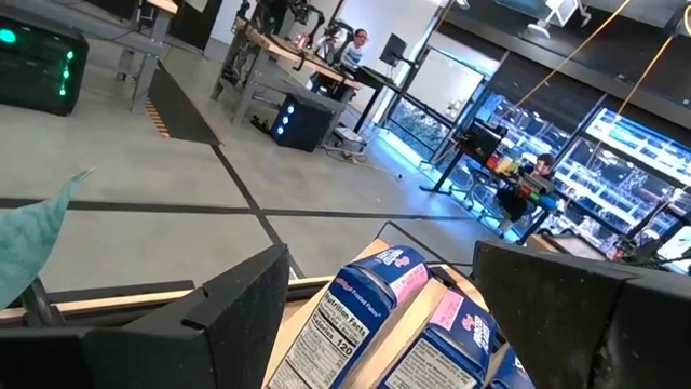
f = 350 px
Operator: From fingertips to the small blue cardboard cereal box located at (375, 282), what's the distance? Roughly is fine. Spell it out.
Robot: one hundred four millimetres
